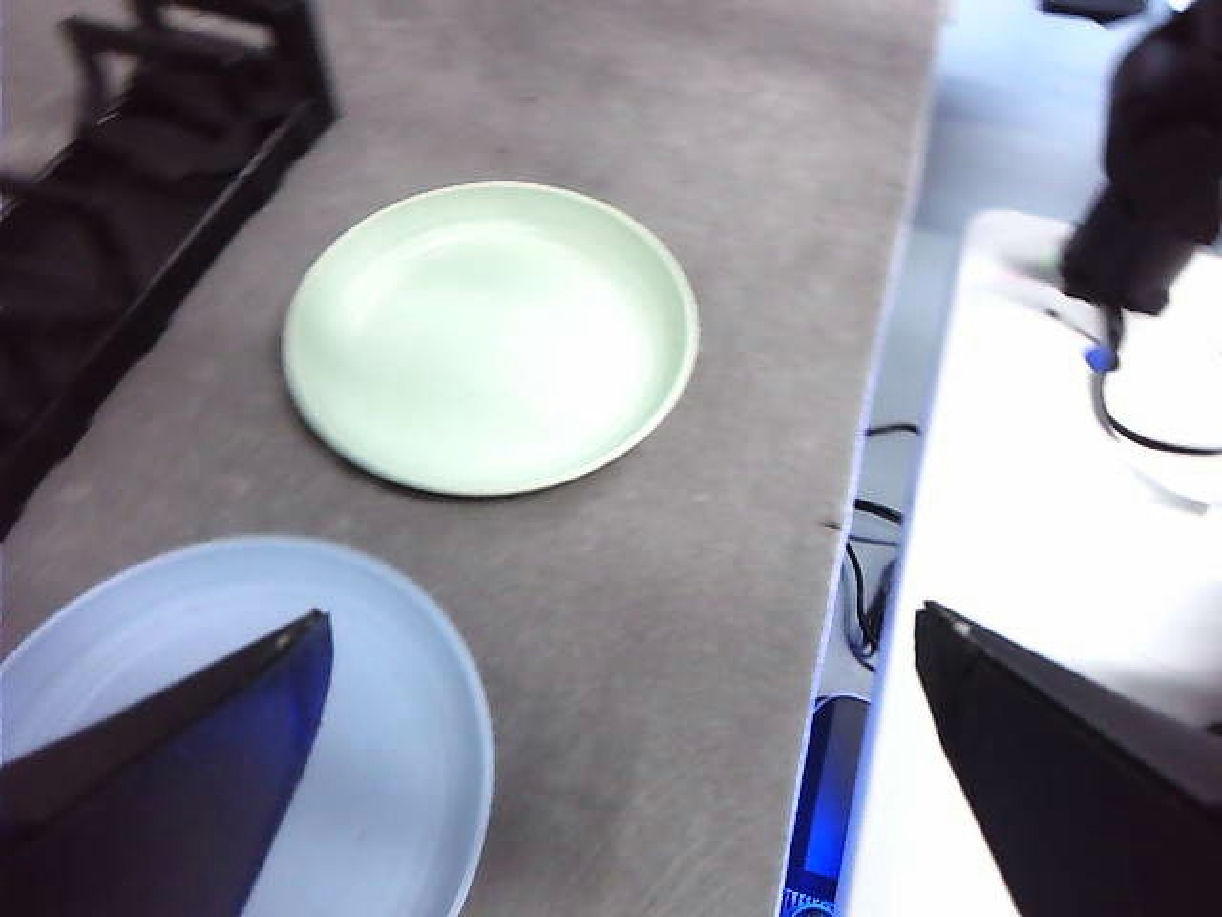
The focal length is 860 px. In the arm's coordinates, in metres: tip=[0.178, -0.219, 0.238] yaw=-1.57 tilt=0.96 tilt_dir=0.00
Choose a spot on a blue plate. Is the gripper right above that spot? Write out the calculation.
Blue plate: at (392, 746)
Spot straight below the gripper: (628, 885)
Error right in the picture ≈ -0.091 m
Error up in the picture ≈ 0.047 m
Picture right, in the arm's axes = (cos(yaw), sin(yaw)) = (cos(-1.57), sin(-1.57)) = (0.001, -1.000)
Picture up, in the arm's axes = (-sin(yaw), cos(yaw)) = (1.000, 0.001)
Move = error right × picture right + error up × picture up = -0.091 × (0.001, -1.000) + 0.047 × (1.000, 0.001) = (0.047, 0.091) m
New position = tip + move = (0.178, -0.219) + (0.047, 0.091) = (0.225, -0.128) m
Distance to move = √(0.047² + 0.091²) = 0.102 m
Lined up (within 0.02 m)? 0.102 ≥ 0.02, so no
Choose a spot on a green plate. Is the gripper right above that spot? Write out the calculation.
Green plate: at (491, 335)
Spot straight below the gripper: (628, 885)
Error right in the picture ≈ -0.071 m
Error up in the picture ≈ 0.259 m
Picture right, in the arm's axes = (cos(yaw), sin(yaw)) = (cos(-1.57), sin(-1.57)) = (0.001, -1.000)
Picture up, in the arm's axes = (-sin(yaw), cos(yaw)) = (1.000, 0.001)
Move = error right × picture right + error up × picture up = -0.071 × (0.001, -1.000) + 0.259 × (1.000, 0.001) = (0.259, 0.071) m
New position = tip + move = (0.178, -0.219) + (0.259, 0.071) = (0.437, -0.148) m
Distance to move = √(0.259² + 0.071²) = 0.269 m
Lined up (within 0.02 m)? 0.269 ≥ 0.02, so no
